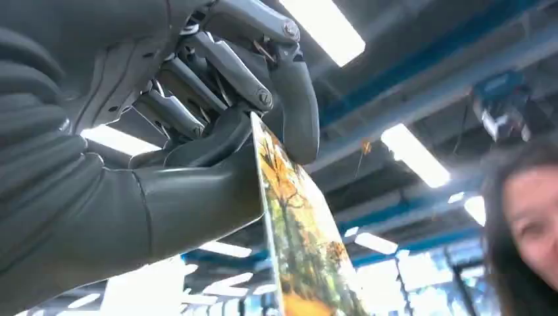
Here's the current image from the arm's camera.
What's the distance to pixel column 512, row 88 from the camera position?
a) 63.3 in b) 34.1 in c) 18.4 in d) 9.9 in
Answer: a
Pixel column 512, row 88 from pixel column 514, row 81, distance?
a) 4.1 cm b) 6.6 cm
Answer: a
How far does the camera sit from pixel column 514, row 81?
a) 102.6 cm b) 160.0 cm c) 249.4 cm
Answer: b
